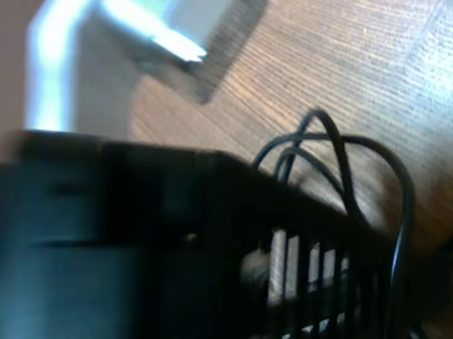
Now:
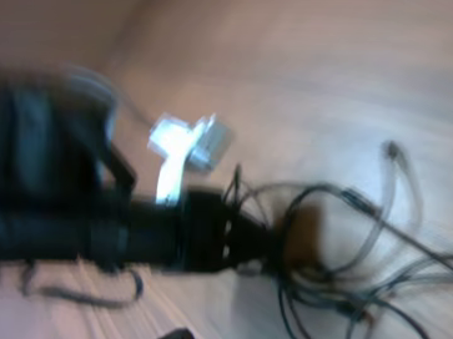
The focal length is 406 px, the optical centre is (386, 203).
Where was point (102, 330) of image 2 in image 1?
hidden
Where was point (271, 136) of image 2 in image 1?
[346, 5]
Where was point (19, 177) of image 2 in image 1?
moved
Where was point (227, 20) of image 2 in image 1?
out of view
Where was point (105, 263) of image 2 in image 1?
moved
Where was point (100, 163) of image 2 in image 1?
moved
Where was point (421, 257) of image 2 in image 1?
out of view
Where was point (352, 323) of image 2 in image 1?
out of view
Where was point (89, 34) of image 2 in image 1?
out of view
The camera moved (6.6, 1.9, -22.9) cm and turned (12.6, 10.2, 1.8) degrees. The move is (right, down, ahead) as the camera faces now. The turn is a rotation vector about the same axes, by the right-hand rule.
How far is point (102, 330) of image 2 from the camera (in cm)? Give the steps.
Match in image 1: hidden, so can't triangulate
Estimated depth ≈ 47.3 cm
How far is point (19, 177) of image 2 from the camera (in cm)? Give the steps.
Match in image 1: it moved, so can't triangulate
Estimated depth ≈ 23.4 cm
